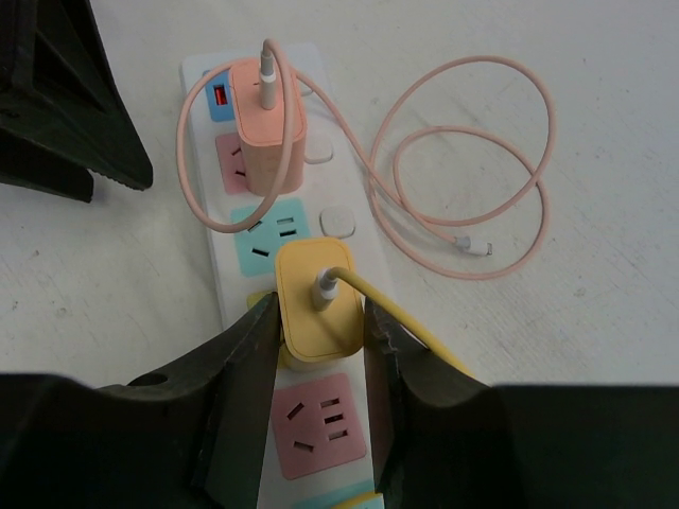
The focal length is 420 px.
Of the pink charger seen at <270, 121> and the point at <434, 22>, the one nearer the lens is the pink charger seen at <270, 121>.
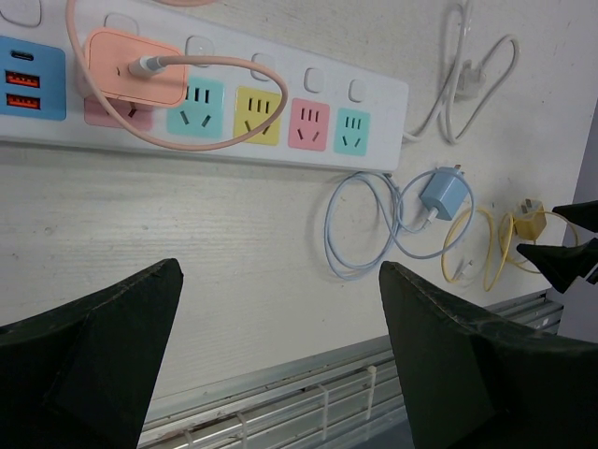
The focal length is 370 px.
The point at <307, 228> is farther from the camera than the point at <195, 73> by 4.3 in.
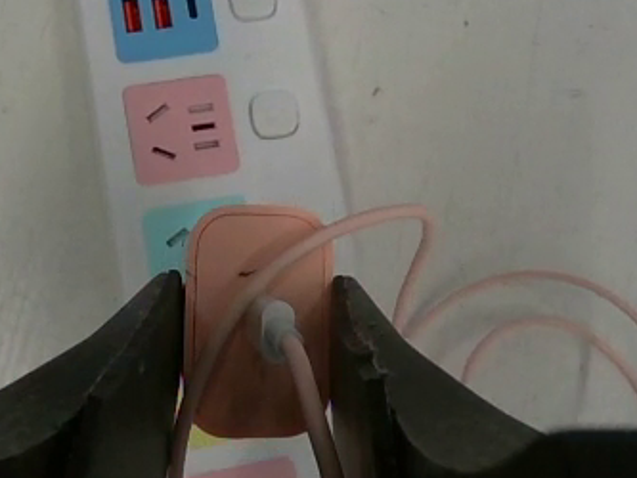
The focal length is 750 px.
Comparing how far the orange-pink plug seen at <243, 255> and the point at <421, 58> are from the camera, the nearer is the orange-pink plug seen at <243, 255>.
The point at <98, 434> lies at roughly 3.3 in from the camera.
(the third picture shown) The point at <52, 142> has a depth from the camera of 10.5 in.
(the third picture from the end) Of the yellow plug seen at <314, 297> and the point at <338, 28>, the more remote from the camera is the point at <338, 28>.
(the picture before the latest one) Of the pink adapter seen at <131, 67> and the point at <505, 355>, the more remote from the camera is the pink adapter seen at <131, 67>.
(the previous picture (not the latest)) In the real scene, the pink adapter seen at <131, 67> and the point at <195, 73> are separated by 2.5 in, point to point.
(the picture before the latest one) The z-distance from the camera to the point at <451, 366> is 3.3 in.
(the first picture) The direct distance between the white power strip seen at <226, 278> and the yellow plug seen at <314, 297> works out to 2.1 in.
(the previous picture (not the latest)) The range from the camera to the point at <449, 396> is 3.3 in.
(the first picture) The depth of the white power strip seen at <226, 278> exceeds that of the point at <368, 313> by 1.8 in.
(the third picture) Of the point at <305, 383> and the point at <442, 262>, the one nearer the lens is the point at <305, 383>.
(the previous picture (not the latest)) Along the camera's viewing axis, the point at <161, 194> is 9.7 in out.
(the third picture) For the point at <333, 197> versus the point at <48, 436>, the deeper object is the point at <333, 197>.
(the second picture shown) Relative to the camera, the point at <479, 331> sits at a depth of 3.0 in.
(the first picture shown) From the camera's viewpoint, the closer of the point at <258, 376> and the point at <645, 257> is the point at <258, 376>.
